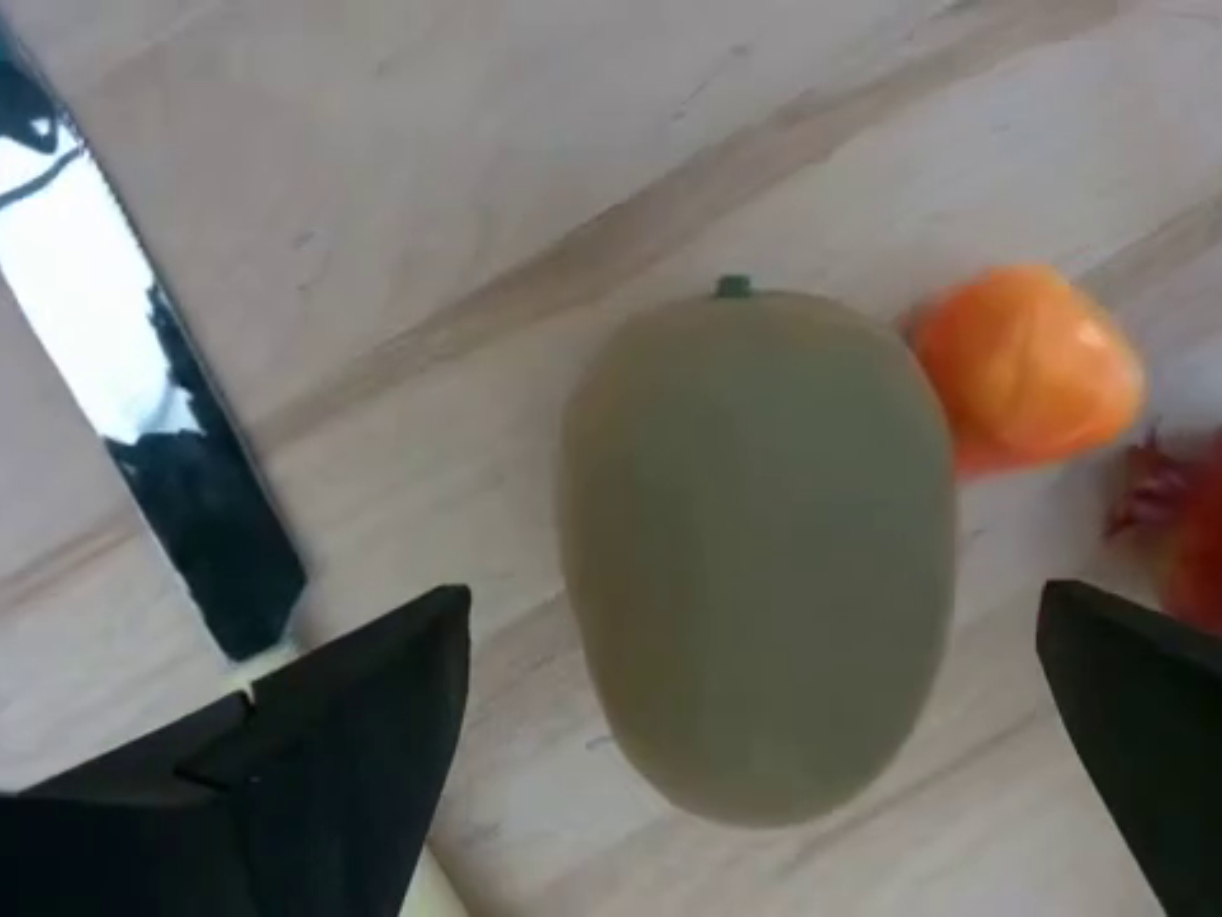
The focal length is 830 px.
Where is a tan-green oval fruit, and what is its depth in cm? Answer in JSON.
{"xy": [757, 454], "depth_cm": 8.9}
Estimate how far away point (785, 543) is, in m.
0.089
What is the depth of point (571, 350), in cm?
12.4
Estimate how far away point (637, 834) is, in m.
0.147
